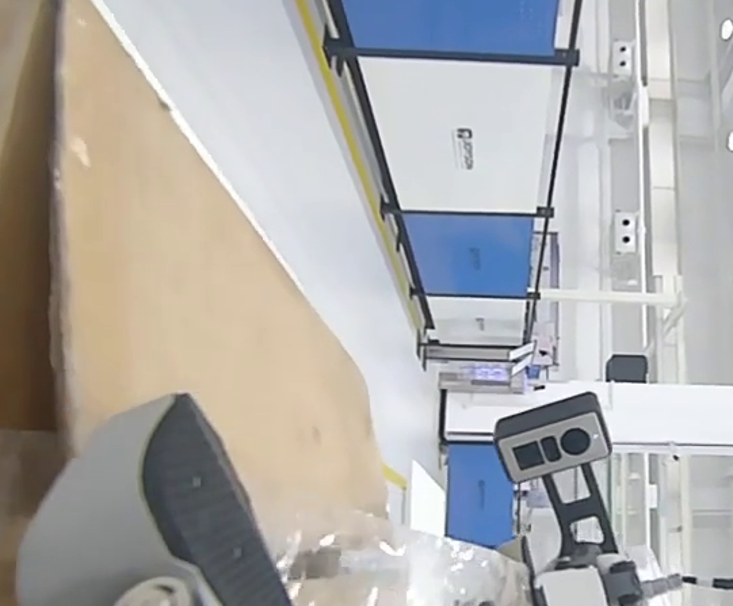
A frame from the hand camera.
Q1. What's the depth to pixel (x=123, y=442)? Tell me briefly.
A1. Roughly 0.10 m.

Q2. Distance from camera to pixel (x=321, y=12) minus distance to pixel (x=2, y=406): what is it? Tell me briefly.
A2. 3.00 m behind.

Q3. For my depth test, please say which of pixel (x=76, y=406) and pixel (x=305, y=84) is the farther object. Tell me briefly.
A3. pixel (x=305, y=84)

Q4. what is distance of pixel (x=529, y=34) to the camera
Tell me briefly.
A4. 2.97 m or so.

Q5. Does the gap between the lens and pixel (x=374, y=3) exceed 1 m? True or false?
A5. true

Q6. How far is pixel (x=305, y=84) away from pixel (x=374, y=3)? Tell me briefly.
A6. approx 0.44 m

